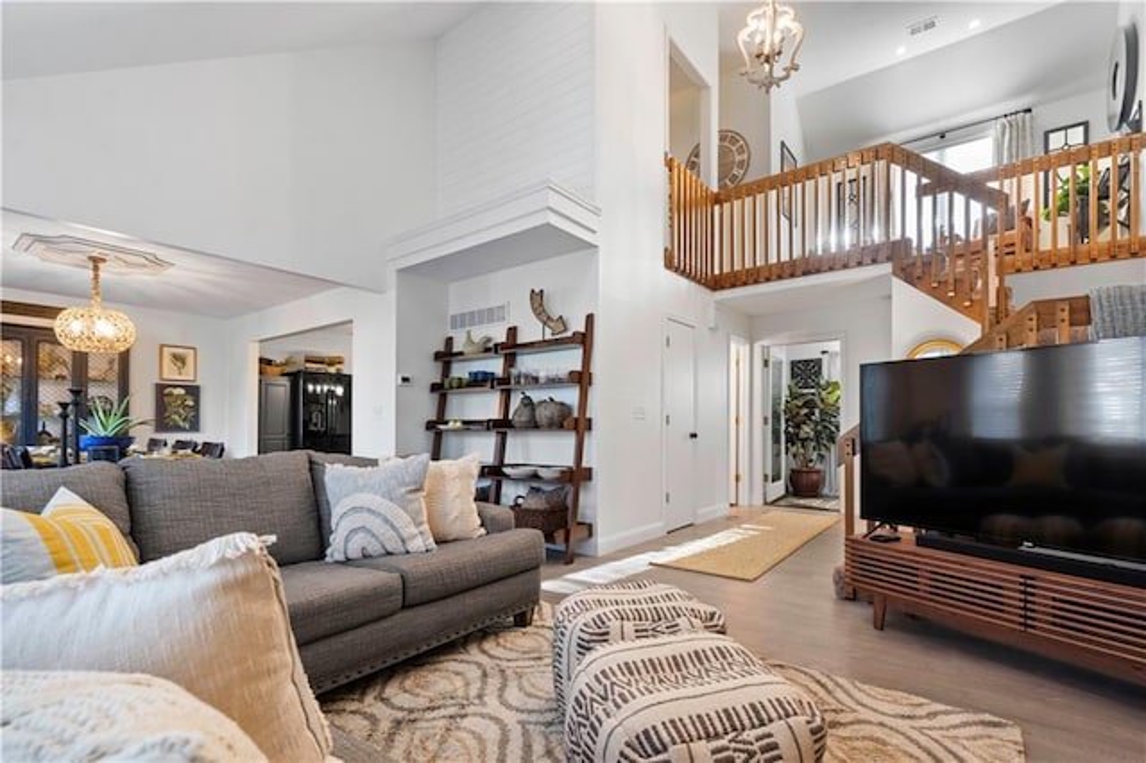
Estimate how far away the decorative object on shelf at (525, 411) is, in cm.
483.6
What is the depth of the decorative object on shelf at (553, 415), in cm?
469.1
